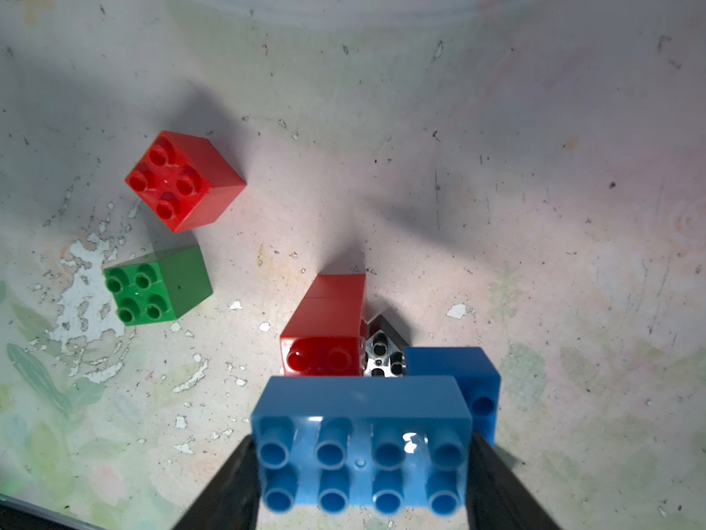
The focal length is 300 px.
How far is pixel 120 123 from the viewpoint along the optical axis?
185 millimetres

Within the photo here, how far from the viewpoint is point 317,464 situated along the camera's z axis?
0.080 m

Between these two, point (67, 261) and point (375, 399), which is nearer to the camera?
point (375, 399)

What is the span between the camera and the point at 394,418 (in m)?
0.074

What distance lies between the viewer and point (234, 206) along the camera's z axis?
19.0 centimetres

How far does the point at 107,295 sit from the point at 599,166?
32.4cm

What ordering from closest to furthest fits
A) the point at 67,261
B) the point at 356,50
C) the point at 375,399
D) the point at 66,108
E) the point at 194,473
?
the point at 375,399 < the point at 356,50 < the point at 66,108 < the point at 67,261 < the point at 194,473

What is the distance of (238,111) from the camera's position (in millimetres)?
177

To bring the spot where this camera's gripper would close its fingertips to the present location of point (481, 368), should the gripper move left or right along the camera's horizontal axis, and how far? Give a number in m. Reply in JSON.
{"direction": "right", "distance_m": 0.041}

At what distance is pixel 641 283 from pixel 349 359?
19.2 centimetres

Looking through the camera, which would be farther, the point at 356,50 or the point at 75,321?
the point at 75,321

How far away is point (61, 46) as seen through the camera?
178mm

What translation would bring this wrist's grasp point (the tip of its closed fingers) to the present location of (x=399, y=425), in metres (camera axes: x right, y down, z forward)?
(0.011, -0.015, -0.019)

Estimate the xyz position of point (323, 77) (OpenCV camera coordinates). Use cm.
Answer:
(-1.6, -9.7, 17.0)

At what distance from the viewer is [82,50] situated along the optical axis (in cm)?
17.7

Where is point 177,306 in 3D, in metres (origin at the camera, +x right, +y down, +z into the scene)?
(-0.100, 0.022, 0.170)

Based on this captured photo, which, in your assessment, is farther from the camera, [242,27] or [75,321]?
[75,321]

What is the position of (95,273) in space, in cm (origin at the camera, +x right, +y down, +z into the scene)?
(-18.0, 0.6, 20.9)

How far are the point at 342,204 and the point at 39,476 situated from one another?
348 mm

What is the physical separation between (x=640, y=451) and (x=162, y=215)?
1.122 feet

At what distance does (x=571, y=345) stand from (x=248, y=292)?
0.715 ft

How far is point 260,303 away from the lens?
0.205 meters

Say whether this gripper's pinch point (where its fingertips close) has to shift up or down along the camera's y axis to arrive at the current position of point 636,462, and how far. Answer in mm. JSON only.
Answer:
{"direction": "down", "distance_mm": 81}

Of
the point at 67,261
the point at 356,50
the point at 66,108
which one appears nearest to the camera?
the point at 356,50

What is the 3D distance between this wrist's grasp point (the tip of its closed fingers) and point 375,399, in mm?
25

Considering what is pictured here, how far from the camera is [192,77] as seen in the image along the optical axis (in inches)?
6.91

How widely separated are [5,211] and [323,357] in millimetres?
249
